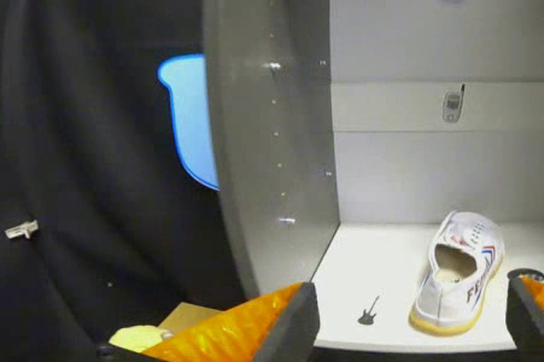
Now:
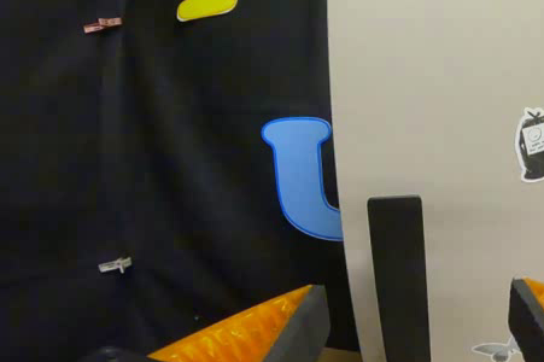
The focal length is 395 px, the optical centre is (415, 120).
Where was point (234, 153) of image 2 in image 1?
[132, 98]
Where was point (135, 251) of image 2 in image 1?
[40, 213]
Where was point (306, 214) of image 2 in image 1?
[200, 161]
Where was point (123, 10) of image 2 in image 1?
out of view
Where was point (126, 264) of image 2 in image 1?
[31, 228]
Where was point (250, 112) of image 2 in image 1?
[145, 51]
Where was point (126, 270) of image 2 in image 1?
[32, 235]
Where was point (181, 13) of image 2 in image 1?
out of view
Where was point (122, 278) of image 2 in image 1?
[30, 243]
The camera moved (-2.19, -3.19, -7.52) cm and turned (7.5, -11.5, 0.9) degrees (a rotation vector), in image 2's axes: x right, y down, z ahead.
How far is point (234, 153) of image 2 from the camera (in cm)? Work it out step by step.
In image 1: (132, 98)
Lens distortion: too large to triangulate
Depth by eye: about 78.1 cm
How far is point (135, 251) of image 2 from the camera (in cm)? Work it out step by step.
In image 1: (40, 213)
Lens distortion: too large to triangulate
Depth by eye: about 76.1 cm
